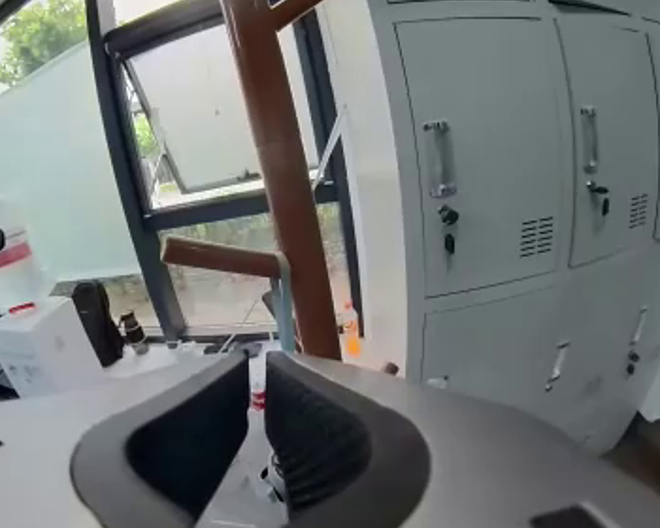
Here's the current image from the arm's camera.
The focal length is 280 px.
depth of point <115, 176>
Estimated at 39.6 inches.
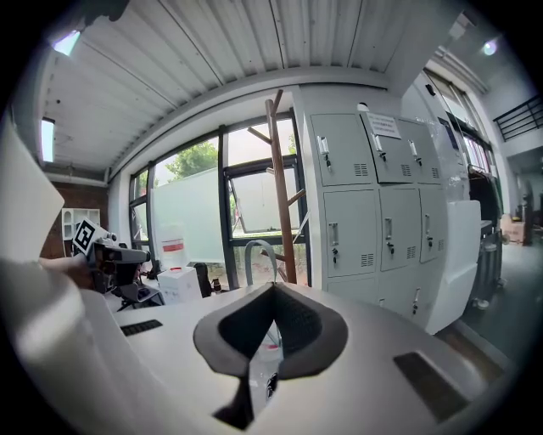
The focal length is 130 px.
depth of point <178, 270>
Estimated at 42.9 inches.
